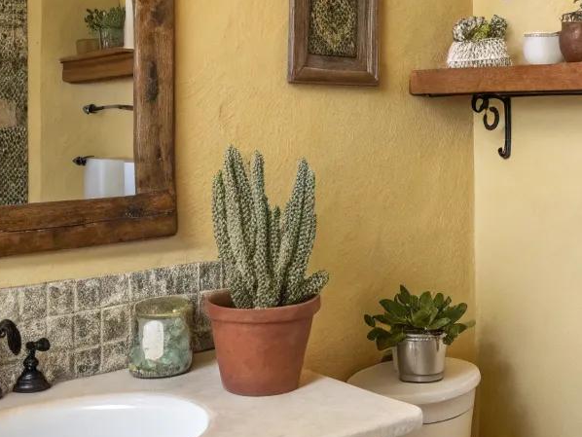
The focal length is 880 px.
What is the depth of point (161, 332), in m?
1.524
